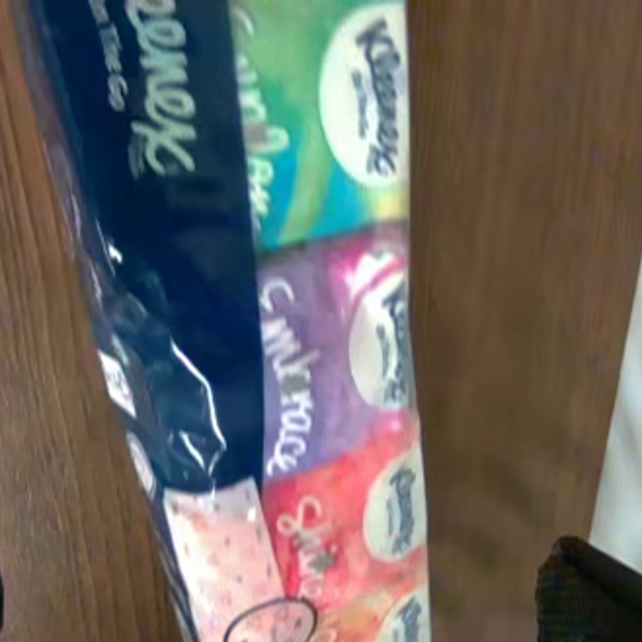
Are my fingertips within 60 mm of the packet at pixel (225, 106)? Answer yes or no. No
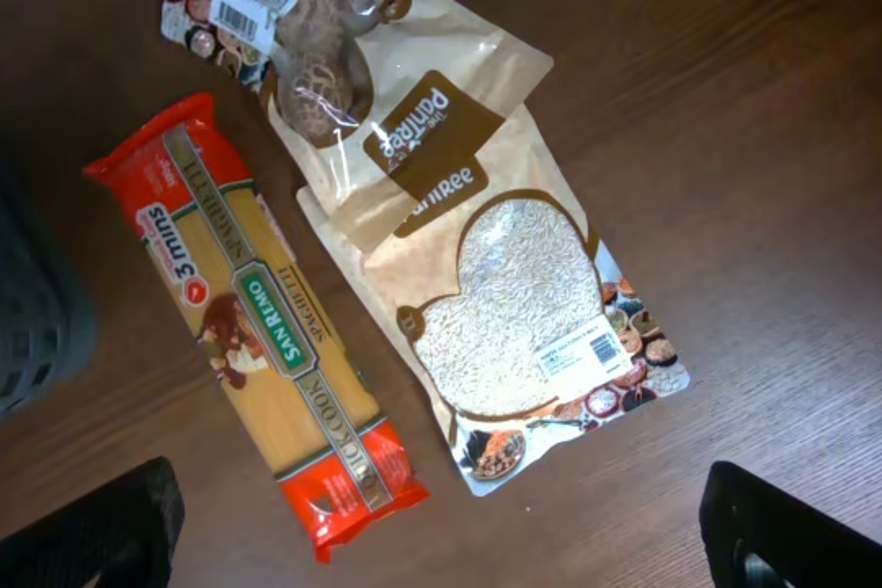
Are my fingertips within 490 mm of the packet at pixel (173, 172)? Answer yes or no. Yes
